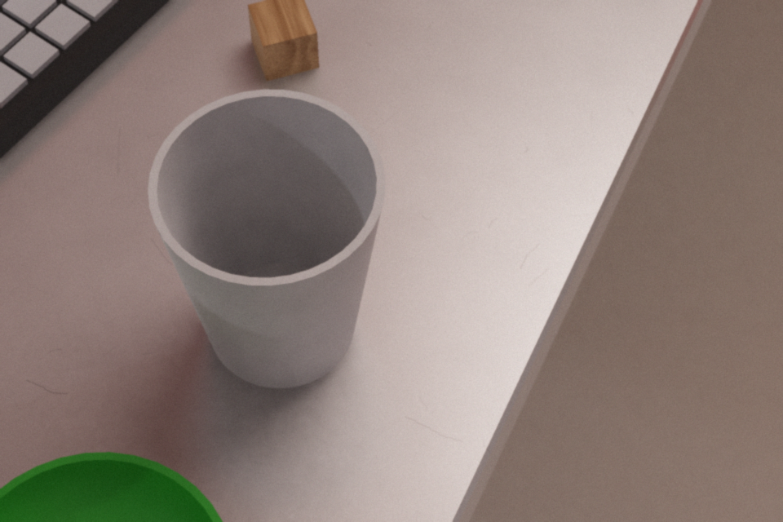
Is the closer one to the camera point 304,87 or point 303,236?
point 303,236

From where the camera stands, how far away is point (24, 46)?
70.4 cm

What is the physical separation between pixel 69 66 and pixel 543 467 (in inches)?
40.29

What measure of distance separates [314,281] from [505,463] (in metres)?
1.114

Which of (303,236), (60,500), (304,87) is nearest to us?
(60,500)

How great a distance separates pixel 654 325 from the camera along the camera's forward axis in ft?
5.674

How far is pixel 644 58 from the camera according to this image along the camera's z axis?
0.723 metres

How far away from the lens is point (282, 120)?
602mm

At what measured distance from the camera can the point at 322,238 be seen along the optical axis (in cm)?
64.5

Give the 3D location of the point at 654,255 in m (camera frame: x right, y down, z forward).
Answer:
(0.275, -0.006, 1.773)

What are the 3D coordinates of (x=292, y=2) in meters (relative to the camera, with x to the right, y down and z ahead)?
(-0.041, -0.108, 0.708)

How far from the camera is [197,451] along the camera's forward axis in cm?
62.5

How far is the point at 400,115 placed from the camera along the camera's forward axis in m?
0.707

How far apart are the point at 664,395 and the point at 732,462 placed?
3.70 inches

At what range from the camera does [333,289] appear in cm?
57.4

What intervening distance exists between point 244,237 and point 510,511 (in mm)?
1021

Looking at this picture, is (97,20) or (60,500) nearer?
(60,500)
